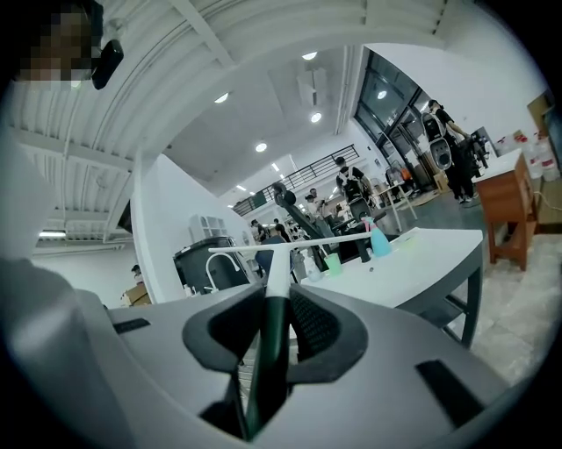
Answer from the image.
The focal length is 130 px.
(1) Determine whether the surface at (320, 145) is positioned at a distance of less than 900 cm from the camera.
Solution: Yes
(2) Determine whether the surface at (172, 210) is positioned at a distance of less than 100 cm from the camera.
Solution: No
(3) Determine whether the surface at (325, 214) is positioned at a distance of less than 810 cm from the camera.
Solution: Yes
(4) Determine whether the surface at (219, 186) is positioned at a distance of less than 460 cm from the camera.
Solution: No
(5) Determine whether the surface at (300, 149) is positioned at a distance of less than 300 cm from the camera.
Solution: No
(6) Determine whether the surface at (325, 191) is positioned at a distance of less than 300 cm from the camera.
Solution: No
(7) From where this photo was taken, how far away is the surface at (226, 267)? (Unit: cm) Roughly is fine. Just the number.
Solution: 121
